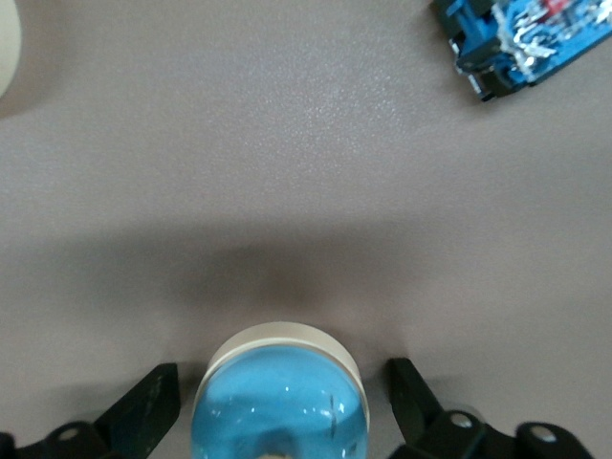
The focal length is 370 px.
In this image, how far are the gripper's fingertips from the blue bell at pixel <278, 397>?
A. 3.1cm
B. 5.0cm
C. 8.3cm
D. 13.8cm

B.

